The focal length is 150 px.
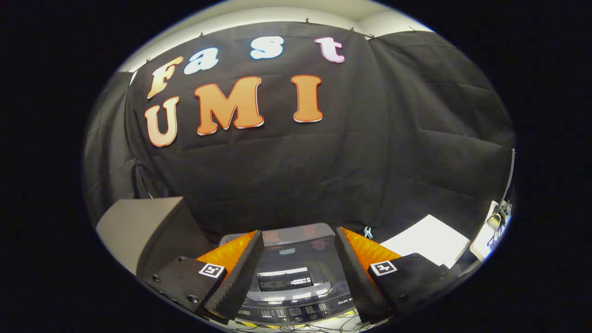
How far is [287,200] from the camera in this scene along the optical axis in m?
0.930

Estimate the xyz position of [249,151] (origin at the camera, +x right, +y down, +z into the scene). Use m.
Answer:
(-0.274, -0.135, 0.779)

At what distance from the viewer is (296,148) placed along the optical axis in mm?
821

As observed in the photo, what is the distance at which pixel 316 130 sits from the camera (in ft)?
2.644

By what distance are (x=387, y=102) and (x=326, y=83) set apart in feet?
1.475

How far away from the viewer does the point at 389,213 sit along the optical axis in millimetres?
983

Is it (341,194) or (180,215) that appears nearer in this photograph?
(180,215)

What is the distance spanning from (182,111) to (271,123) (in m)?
0.557

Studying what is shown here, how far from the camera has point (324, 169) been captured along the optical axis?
0.900 m

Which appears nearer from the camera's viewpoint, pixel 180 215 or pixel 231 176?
pixel 180 215

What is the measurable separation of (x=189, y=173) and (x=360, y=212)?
48.99 inches

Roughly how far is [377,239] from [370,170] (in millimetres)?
724

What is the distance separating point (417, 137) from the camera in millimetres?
701

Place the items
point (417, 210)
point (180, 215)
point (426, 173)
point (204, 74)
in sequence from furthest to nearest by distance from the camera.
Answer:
1. point (417, 210)
2. point (426, 173)
3. point (204, 74)
4. point (180, 215)

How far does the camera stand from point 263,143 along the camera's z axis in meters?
0.780

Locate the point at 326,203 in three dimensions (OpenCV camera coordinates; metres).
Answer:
(0.178, 0.236, 0.993)

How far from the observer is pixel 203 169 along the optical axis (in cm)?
76.5
